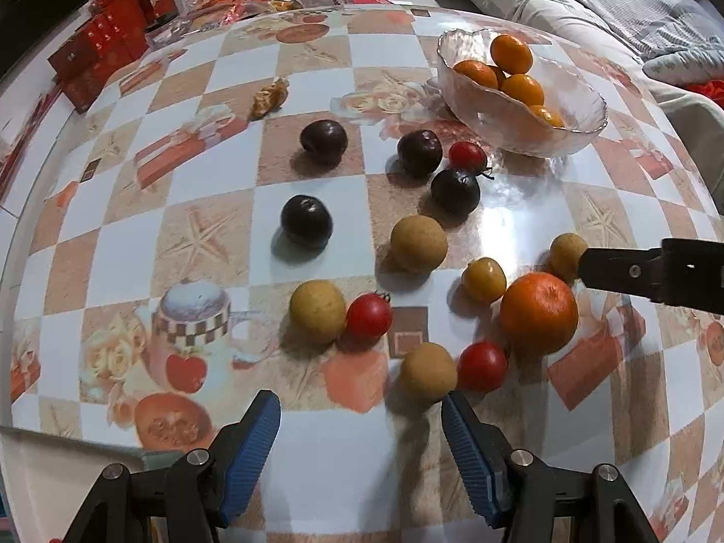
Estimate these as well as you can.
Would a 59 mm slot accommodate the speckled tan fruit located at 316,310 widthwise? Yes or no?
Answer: yes
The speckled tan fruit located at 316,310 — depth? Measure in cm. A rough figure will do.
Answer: 13 cm from the camera.
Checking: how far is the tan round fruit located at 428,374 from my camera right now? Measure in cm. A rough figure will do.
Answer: Its depth is about 12 cm.
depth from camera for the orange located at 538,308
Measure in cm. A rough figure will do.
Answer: The depth is 12 cm.
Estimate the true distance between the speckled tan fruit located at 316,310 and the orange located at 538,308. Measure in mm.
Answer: About 94 mm apart.
